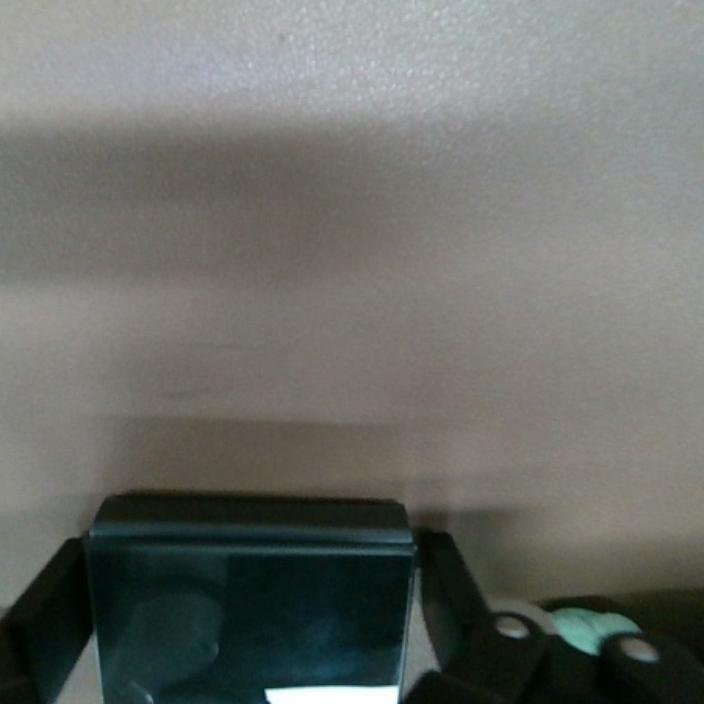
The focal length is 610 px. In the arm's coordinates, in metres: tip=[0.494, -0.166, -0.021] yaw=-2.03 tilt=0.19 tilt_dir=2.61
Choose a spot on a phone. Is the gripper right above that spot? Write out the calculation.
Phone: pixel (249, 603)
Where the gripper would land: (259, 551)
Offset right in the image ≈ 0.000 m
Offset up in the image ≈ 0.009 m (measured parallel to the ground, though from here the point appears below the landing spot)
Image right, in the arm's axes = (cos(yaw), sin(yaw)) = (cos(-2.03), sin(-2.03)) = (-0.443, -0.896)
Image up, in the arm's axes = (-sin(yaw), cos(yaw)) = (0.896, -0.443)
Move = offset right × image right + offset up × image up = 0.000 × (-0.443, -0.896) + 0.009 × (0.896, -0.443) = (0.008, -0.004) m
Target = tip + move = (0.494, -0.166) + (0.008, -0.004) = (0.502, -0.170) m
Length of the move = √(0.008² + (-0.004)²) = 0.009 m
Lined up (within 0.02 m)? 0.009 < 0.02, so yes
